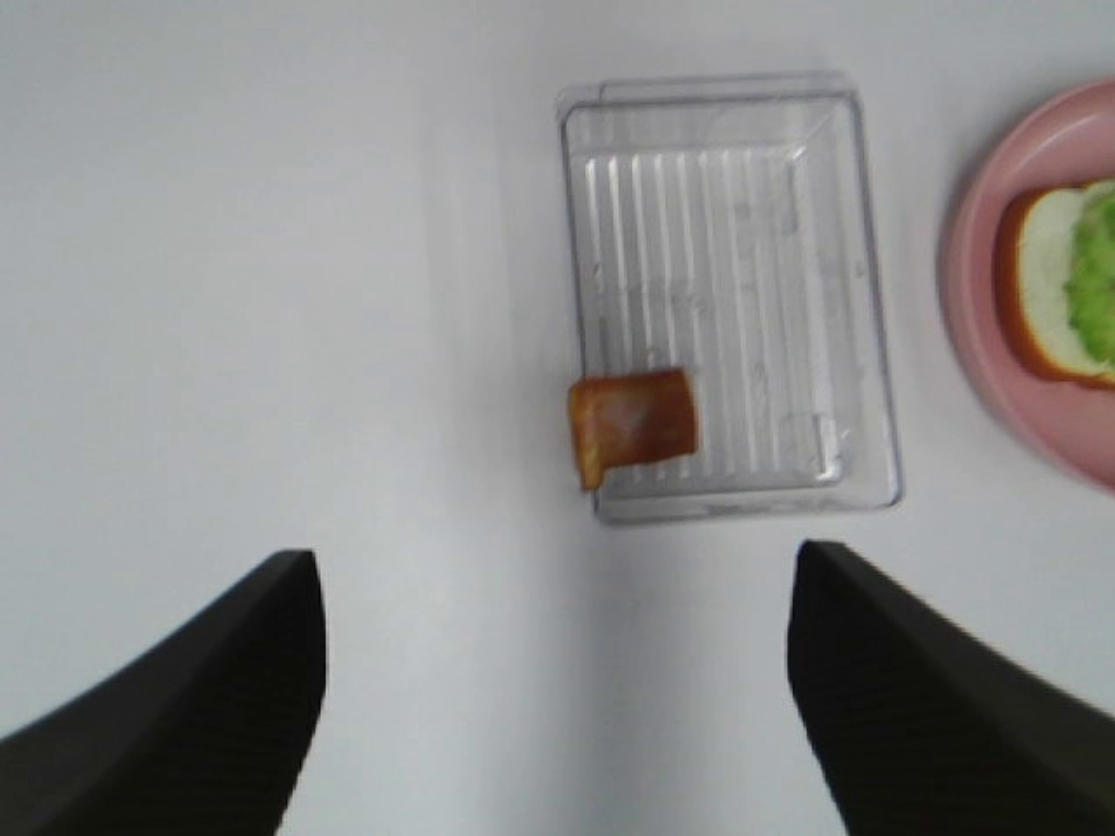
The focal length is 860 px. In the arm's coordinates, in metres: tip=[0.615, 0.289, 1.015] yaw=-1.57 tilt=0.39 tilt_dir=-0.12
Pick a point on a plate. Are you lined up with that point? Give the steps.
Plate: pixel (1063, 143)
Where the gripper would land: (510, 462)
Offset right in the image ≈ 0.268 m
Offset up in the image ≈ 0.160 m
Image right, in the arm's axes = (cos(yaw), sin(yaw)) = (cos(-1.57), sin(-1.57)) = (0.001, -1.000)
Image up, in the arm's axes = (-sin(yaw), cos(yaw)) = (1.000, 0.001)
Move = offset right × image right + offset up × image up = 0.268 × (0.001, -1.000) + 0.160 × (1.000, 0.001) = (0.160, -0.268) m
New position = tip + move = (0.615, 0.289) + (0.160, -0.268) = (0.775, 0.021) m
Distance to move = √(0.160² + (-0.268)²) = 0.312 m
Lined up (within 0.02 m)? 0.312 ≥ 0.02, so no
